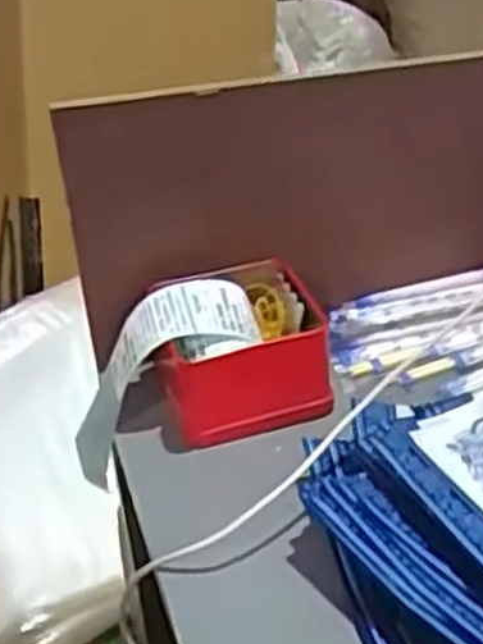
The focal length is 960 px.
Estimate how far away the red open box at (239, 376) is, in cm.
60.5
